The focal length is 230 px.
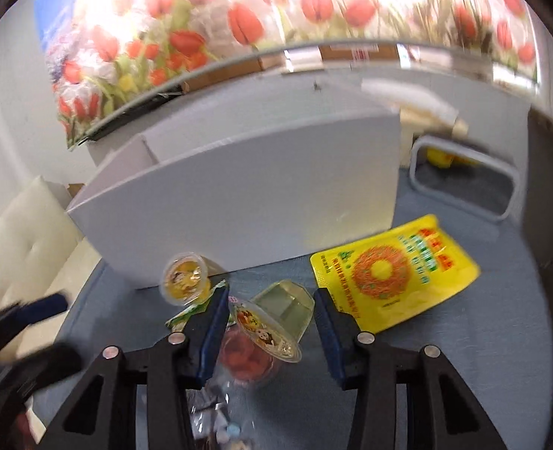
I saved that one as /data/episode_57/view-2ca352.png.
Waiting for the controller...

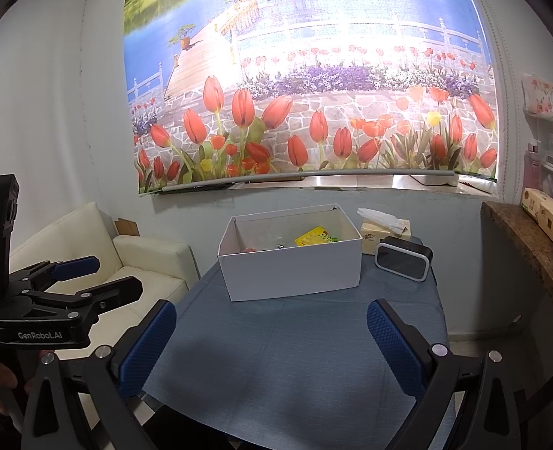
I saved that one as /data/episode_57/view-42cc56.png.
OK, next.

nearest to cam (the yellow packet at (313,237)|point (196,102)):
the yellow packet at (313,237)
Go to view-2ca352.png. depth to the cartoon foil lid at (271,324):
0.10 m
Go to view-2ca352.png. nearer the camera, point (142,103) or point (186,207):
point (186,207)
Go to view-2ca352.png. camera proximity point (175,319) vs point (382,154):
point (382,154)
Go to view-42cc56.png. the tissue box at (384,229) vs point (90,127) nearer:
the tissue box at (384,229)
